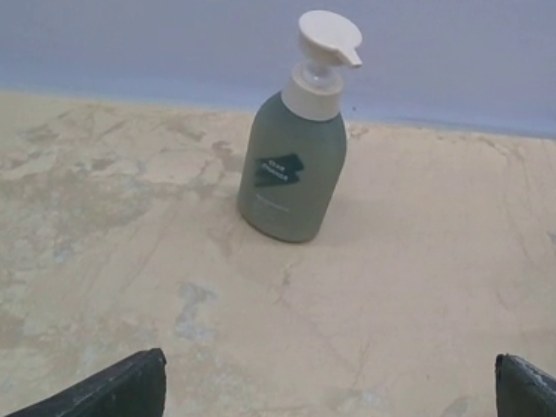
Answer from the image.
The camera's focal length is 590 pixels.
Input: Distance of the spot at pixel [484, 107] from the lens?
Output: 76.6 centimeters
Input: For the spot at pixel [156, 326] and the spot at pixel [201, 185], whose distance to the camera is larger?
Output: the spot at pixel [201, 185]
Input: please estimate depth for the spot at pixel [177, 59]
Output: 66.4 centimeters
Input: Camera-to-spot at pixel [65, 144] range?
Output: 59.4 centimeters
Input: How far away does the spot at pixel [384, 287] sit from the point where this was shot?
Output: 54.7 centimeters
